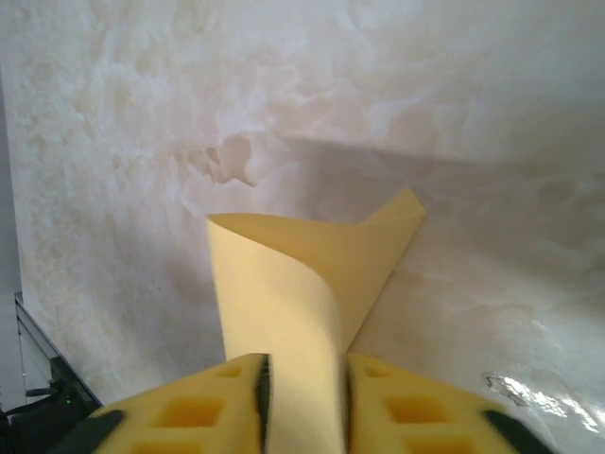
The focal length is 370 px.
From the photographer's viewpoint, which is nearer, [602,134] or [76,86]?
[602,134]

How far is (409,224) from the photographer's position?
0.452ft

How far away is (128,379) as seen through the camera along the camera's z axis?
13.42 inches

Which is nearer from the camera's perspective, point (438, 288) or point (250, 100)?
point (438, 288)

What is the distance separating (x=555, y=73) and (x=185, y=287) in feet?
0.75

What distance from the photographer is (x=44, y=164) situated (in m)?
0.43

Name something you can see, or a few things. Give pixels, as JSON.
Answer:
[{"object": "paper", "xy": [284, 285]}]

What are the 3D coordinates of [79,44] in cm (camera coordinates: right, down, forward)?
(-19.5, -16.3, 32.2)

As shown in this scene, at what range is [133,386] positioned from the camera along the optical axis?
1.096ft

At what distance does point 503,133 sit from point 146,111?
23.2cm

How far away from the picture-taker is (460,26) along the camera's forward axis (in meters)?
0.12

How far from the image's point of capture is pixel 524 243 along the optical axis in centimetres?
11.6

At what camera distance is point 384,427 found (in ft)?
0.20

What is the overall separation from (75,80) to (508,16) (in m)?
0.36

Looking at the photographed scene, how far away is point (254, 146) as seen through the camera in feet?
0.63

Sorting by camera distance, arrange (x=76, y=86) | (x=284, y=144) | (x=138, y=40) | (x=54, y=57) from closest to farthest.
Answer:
(x=284, y=144), (x=138, y=40), (x=76, y=86), (x=54, y=57)

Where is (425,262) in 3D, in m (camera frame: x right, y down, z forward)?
(0.046, 0.012, 0.138)

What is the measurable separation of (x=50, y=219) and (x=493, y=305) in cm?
48.4
